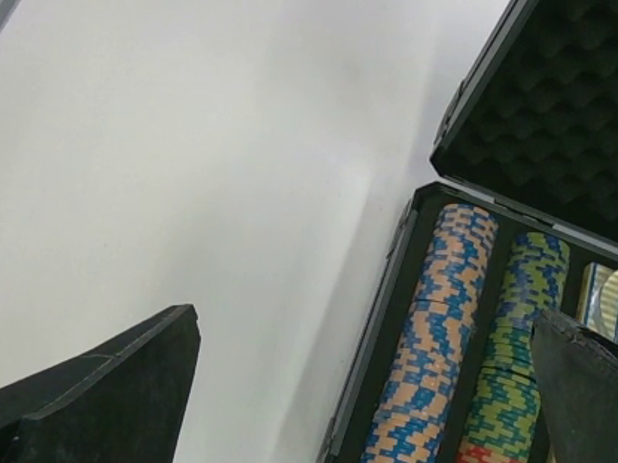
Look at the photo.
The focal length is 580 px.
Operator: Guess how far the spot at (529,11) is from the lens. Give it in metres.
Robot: About 0.264 m.
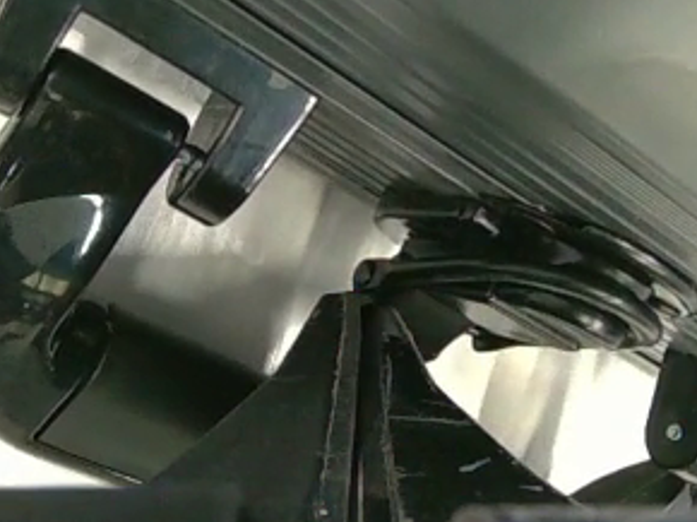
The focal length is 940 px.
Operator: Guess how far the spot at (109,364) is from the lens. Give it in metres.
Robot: About 0.135 m.
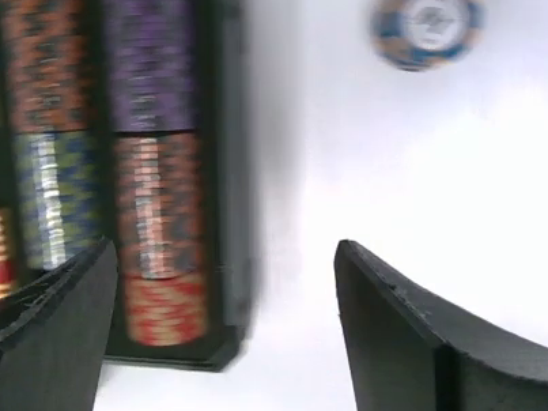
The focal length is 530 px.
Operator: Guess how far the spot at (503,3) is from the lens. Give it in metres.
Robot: About 0.263 m.
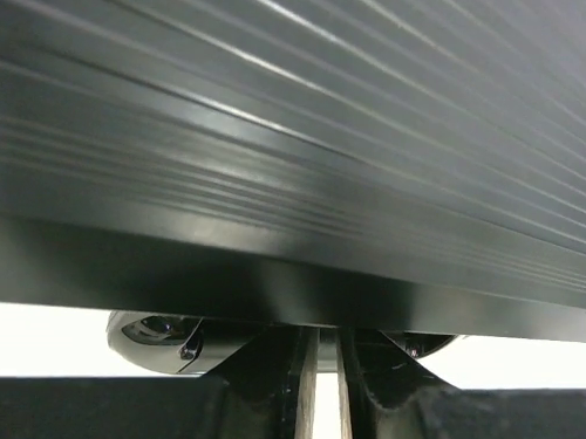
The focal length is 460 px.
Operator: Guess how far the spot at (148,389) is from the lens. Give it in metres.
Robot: About 0.034 m.
